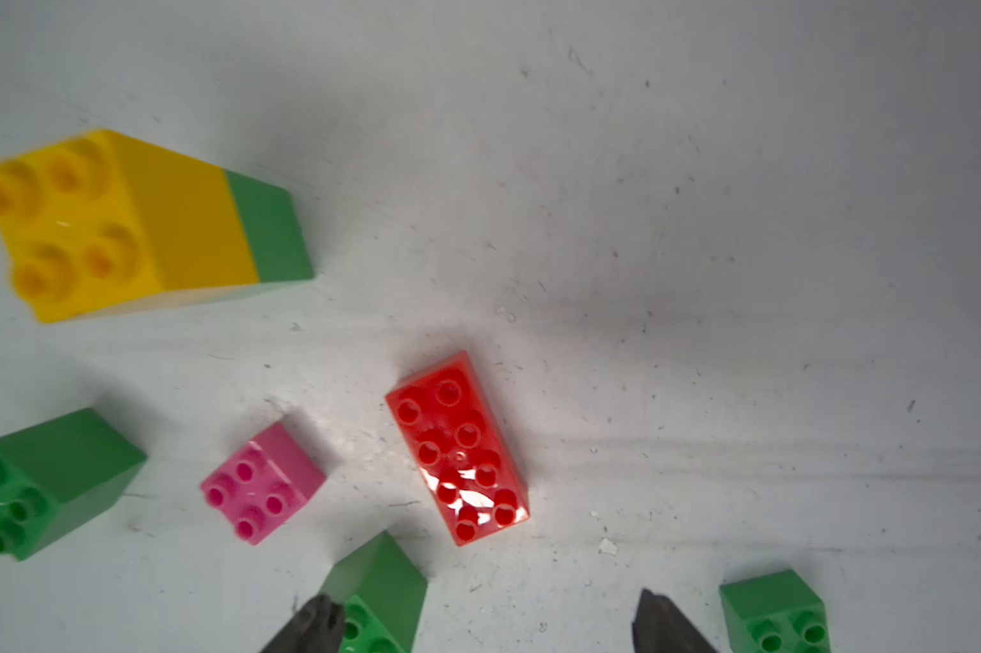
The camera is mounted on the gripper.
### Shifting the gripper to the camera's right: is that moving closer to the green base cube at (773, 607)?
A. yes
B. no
A.

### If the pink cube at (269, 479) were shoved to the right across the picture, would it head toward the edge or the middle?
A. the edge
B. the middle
B.

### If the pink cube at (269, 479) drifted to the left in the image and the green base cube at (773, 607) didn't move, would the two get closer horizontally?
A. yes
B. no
B.

